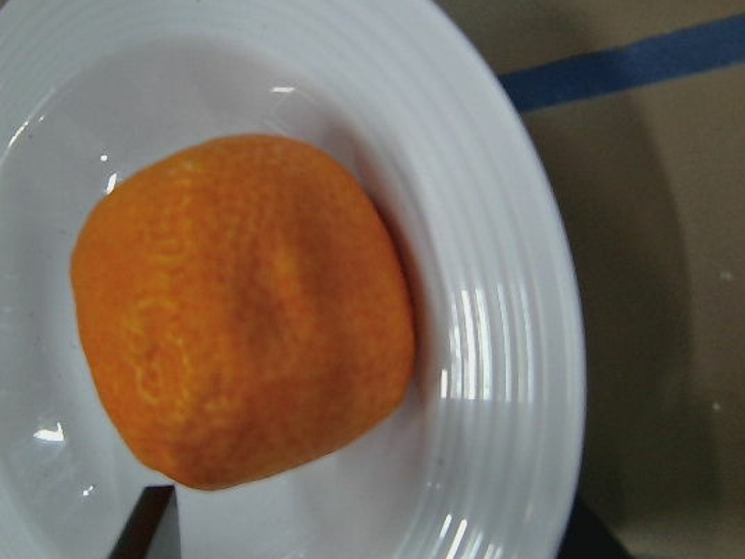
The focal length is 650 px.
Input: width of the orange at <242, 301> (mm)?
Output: 66 millimeters
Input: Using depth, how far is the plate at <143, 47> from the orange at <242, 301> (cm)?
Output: 9.9 centimeters
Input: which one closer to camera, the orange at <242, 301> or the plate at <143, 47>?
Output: The orange
